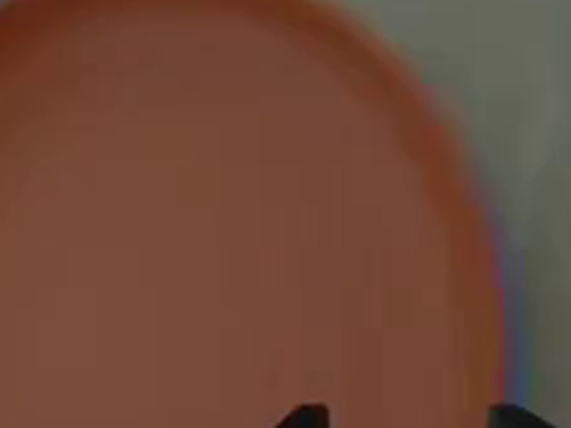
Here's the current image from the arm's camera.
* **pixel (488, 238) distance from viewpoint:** 186 mm
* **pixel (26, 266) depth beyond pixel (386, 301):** 46 mm
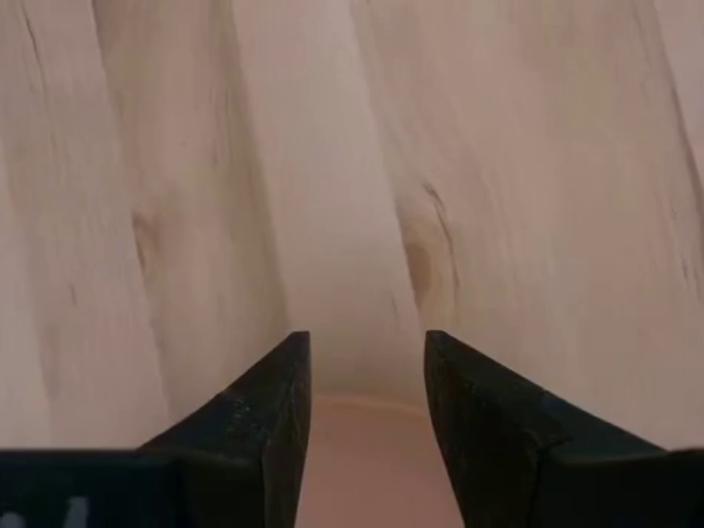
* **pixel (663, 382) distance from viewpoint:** 159 mm
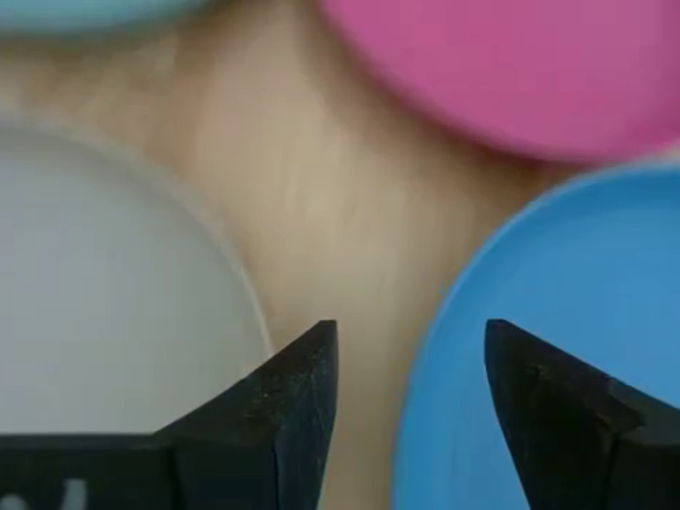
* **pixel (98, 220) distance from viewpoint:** 159 mm
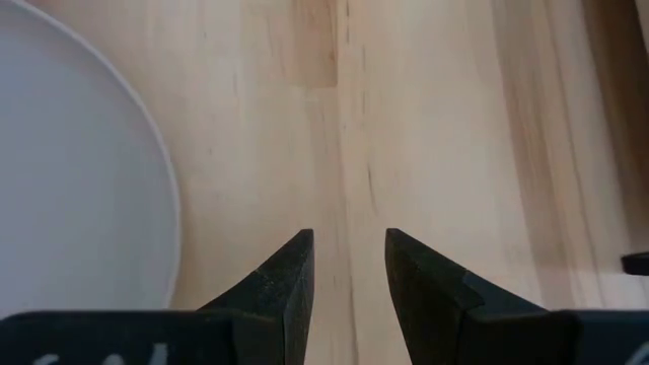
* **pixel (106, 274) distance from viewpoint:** 130 mm
